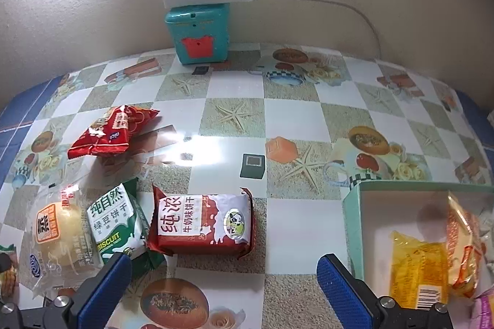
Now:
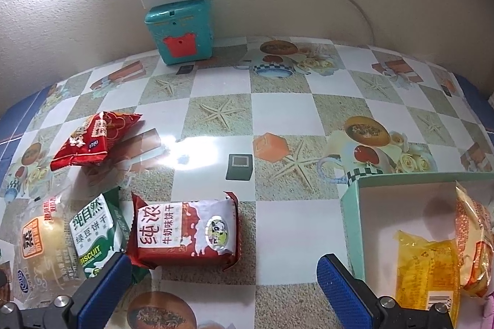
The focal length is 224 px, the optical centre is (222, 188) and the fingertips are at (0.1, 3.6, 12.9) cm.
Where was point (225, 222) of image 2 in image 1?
[242, 215]
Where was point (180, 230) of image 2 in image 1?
[200, 220]
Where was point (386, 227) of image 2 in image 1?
[383, 228]
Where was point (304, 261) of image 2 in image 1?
[308, 255]
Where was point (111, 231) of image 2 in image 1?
[131, 219]
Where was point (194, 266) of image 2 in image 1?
[209, 255]
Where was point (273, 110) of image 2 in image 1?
[284, 115]
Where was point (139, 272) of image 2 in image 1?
[156, 259]
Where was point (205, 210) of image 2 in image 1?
[224, 203]
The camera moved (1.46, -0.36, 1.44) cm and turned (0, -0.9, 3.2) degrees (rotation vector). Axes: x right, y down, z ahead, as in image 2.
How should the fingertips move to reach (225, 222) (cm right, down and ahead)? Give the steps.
Match in image 1: (242, 215)
Lens distortion: small
Without the rotation = (242, 215) rotated by (0, 0.9, -3.2) degrees = (247, 214)
Shift in x = 247 − 225 = 22 px
Pixels from centre = 247 − 222 = 25 px
Depth = (focal length × move right − pixels from centre × move ahead) / shift = (224 × 1.46 − 25 × 1.44) / 22 = (327.04 − 36) / 22 = 291.04 / 22 = 13.2 cm
Right of the camera = (x − centre x) × depth / focal length = (225 − 222) × 13.2 / 224 = 0.2 cm
Down from the camera = (y − centre y) × depth / focal length = (222 − 188) × 13.2 / 224 = 2.0 cm
Offset = (right, down, depth) − fingertips = (0.2, 2.0, 13.2) − (0.1, 3.6, 12.9) = (0.1, -1.6, 0.3) cm
Between the fingers? maybe
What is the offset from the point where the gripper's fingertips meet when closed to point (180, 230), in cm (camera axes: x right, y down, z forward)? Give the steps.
Match in image 1: (200, 220)
Lens distortion: small
Without the rotation = (200, 220) rotated by (0, 0.9, -3.2) degrees = (205, 221)
Shift in x = 205 − 180 = 25 px
Pixels from centre = 205 − 222 = -17 px
Depth = (focal length × move right − pixels from centre × move ahead) / shift = (224 × 1.46 − (-17) × 1.44) / 25 = (327.04 − (-24.48)) / 25 = 351.52 / 25 = 14.1 cm
Right of the camera = (x − centre x) × depth / focal length = (180 − 222) × 14.1 / 224 = -2.6 cm
Down from the camera = (y − centre y) × depth / focal length = (230 − 188) × 14.1 / 224 = 2.6 cm
Offset = (right, down, depth) − fingertips = (-2.6, 2.6, 14.1) − (0.1, 3.6, 12.9) = (-2.7, -1.0, 1.2) cm
Between the fingers? maybe
